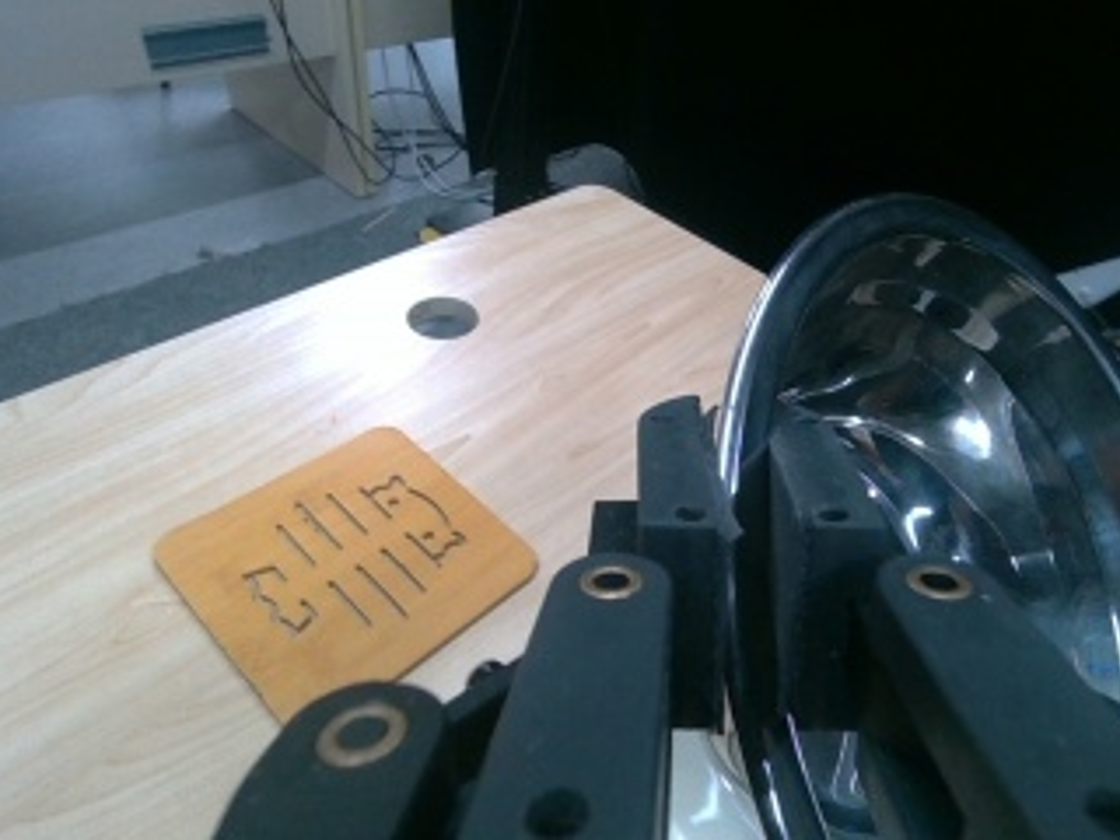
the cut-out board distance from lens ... 37.9 cm
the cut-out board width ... 13.8 cm
